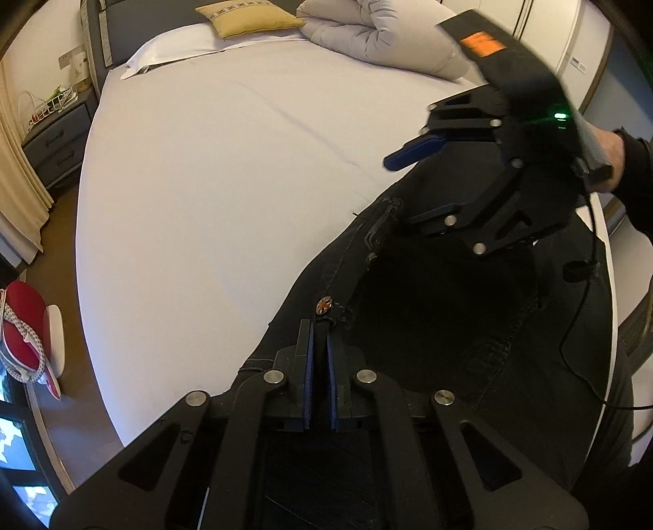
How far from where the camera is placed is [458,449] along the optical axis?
46 millimetres

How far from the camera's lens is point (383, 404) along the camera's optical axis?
0.065m

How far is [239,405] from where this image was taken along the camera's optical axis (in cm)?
6.4

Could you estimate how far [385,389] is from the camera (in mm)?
71

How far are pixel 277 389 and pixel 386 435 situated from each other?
0.122 feet

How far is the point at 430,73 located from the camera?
0.720 m

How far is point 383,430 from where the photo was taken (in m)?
0.055

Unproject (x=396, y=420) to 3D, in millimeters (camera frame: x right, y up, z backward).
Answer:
(21, -42, -58)

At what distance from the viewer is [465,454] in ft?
0.142

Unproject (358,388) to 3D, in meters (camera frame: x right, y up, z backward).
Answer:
(0.012, -0.039, -0.074)

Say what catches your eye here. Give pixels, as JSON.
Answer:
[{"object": "yellow cushion", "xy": [249, 18]}, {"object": "black pants", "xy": [429, 326]}, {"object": "bed", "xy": [224, 171]}, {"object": "small metal button", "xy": [325, 305]}]

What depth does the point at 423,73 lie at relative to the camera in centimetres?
73.0
